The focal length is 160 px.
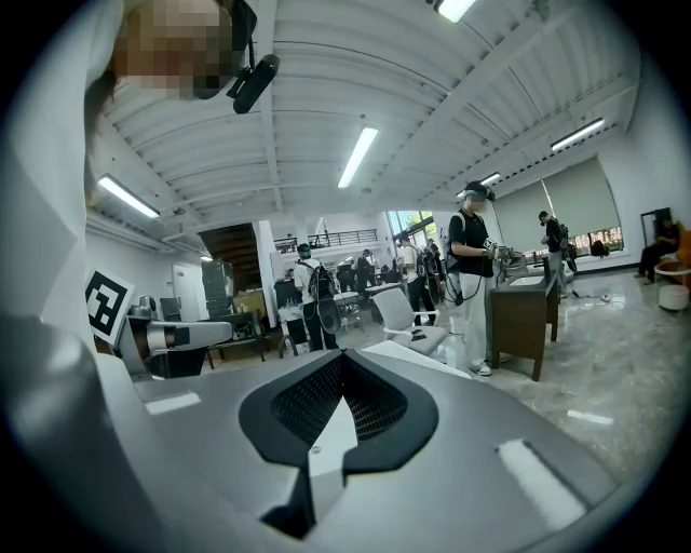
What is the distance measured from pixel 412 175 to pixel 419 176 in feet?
0.621

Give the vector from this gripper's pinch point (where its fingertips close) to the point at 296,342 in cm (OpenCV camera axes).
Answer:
(-79.5, 113.1, 239.3)

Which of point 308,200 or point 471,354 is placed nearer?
point 471,354

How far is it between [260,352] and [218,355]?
1042 mm

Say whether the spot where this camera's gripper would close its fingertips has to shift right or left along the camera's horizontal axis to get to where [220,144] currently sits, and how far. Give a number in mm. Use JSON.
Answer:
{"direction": "left", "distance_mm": 1412}

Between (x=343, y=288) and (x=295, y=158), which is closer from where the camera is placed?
(x=295, y=158)

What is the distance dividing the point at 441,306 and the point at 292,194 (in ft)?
13.065

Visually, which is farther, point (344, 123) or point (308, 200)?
point (308, 200)

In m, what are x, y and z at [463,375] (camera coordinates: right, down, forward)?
(0.521, 0.459, 0.552)

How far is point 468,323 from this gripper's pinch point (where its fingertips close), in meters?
1.631

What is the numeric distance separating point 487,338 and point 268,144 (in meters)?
2.965

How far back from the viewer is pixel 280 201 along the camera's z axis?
2659mm

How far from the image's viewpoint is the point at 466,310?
1.229m

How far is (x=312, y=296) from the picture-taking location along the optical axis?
85.73 inches

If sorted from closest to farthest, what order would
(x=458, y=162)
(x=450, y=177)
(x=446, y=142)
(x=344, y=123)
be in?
1. (x=344, y=123)
2. (x=446, y=142)
3. (x=458, y=162)
4. (x=450, y=177)

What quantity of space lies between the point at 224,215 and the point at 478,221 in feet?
12.769

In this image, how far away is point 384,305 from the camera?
152.4cm

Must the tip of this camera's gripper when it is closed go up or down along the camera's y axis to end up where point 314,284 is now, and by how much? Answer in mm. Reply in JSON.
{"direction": "down", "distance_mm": 128}

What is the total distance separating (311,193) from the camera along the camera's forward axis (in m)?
2.984

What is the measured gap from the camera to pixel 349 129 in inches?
63.27

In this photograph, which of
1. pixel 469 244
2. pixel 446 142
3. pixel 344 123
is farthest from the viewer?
pixel 446 142

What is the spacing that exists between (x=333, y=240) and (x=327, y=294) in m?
3.141

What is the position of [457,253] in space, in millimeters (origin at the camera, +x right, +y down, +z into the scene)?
(915, -145, 1177)

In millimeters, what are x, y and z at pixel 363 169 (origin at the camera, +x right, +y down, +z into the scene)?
(308, -1728, 2496)

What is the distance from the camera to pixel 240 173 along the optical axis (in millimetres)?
1895

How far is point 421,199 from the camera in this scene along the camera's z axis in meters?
4.078

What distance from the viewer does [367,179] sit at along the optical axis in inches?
112.46
